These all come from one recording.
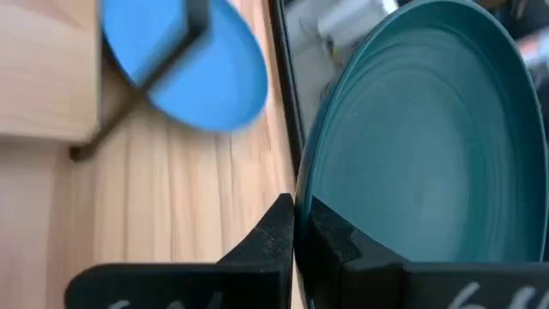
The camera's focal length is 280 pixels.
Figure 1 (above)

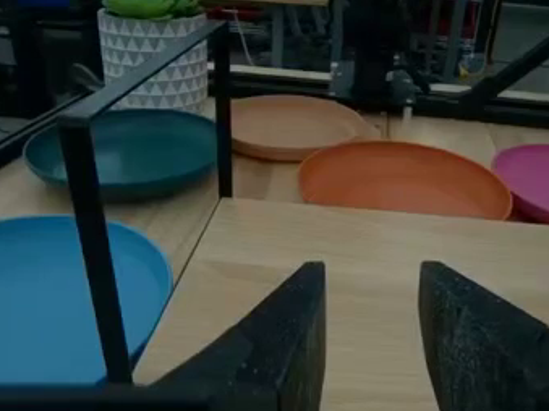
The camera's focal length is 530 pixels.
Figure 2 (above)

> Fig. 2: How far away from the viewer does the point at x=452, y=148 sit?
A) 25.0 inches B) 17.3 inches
A
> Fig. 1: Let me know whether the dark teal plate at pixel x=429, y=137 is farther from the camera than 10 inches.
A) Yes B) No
B
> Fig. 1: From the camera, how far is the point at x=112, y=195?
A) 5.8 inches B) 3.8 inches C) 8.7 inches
C
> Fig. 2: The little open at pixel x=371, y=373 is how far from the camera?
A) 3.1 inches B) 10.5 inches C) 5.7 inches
B
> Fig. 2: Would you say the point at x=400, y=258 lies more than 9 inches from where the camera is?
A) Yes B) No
A
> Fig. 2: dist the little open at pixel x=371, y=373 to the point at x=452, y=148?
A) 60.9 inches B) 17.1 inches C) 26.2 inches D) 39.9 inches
B
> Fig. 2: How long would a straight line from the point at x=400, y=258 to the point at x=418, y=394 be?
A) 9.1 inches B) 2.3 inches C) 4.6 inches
C
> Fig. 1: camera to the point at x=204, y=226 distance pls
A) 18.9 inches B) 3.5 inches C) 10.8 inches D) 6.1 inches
C
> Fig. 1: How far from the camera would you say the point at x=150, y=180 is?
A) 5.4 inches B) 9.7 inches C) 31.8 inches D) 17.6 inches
B
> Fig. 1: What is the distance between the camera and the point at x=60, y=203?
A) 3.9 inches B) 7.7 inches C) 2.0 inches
B
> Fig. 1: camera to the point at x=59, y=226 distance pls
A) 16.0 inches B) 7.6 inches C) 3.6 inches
B
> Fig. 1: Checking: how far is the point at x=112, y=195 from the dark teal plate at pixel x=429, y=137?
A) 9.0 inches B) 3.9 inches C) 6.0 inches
A
